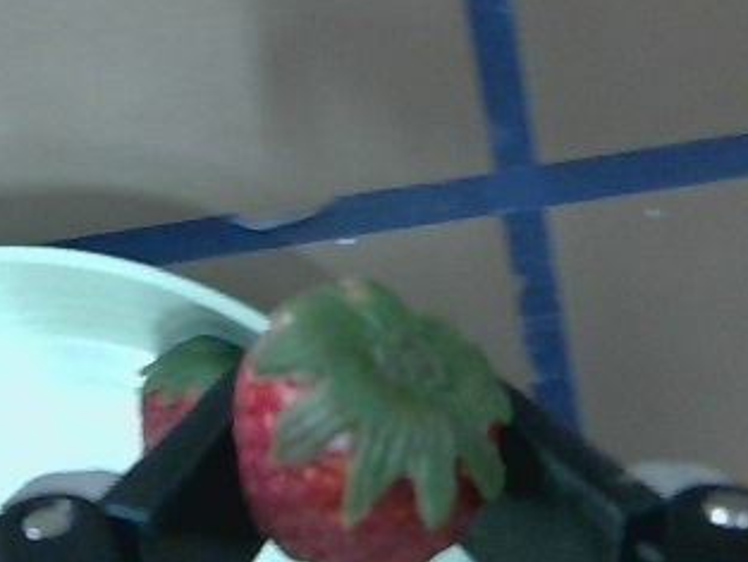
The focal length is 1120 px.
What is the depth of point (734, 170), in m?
0.241
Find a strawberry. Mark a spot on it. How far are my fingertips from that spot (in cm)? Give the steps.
Where the fingertips would meet: at (357, 411), depth ≈ 15.9 cm
Strawberry: at (371, 417), depth ≈ 12.9 cm
Forward = object depth - fingertip depth = 12.9 - 15.9 = -3.0 cm
Right of the fingertips ≈ -0.1 cm
Down from the fingertips ≈ -0.7 cm
Straight-line distance = √(forward² + right² + down²) = √((-3.0)² + (-0.1)² + (-0.7)²) = 3.1 cm
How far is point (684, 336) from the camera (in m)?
0.250
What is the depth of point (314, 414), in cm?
12.9
